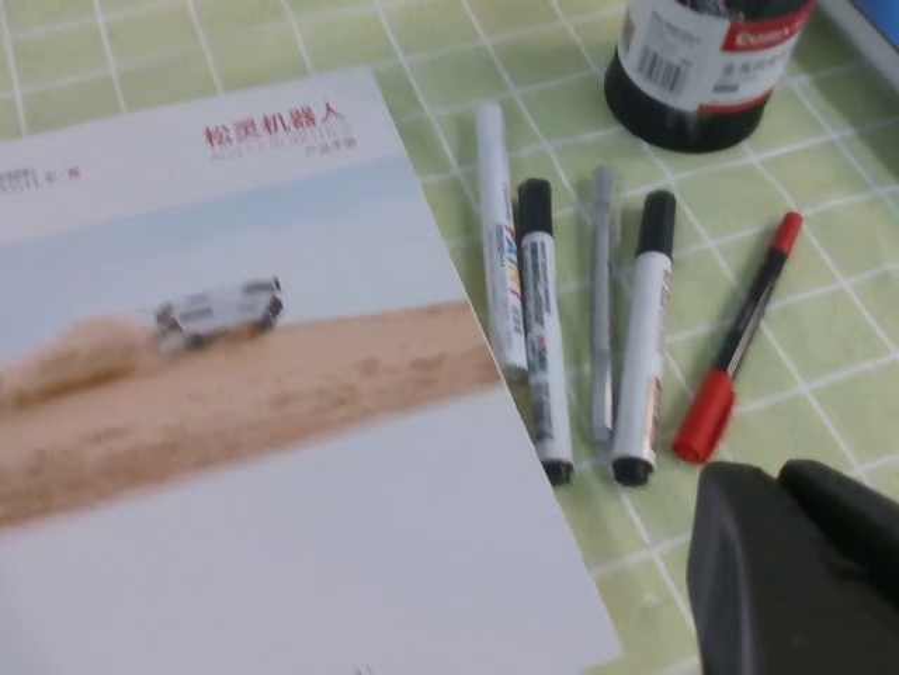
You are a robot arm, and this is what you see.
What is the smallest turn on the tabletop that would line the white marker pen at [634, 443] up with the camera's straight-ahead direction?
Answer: 7 degrees
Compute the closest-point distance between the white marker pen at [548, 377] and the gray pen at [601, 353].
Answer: 0.4 in
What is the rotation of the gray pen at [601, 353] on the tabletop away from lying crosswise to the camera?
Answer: 85 degrees
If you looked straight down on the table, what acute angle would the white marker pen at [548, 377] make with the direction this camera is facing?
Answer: 4 degrees
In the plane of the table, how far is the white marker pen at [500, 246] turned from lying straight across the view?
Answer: 88 degrees
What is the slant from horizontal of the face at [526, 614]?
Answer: 2 degrees
